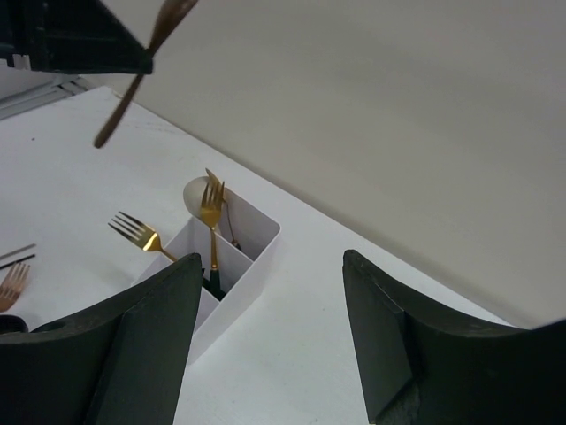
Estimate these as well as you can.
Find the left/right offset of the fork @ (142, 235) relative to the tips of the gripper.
left by 14.7 centimetres

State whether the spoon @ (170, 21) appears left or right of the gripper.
left

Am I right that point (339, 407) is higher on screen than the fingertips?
no

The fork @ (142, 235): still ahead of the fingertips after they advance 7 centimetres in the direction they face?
yes

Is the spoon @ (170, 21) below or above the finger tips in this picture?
above

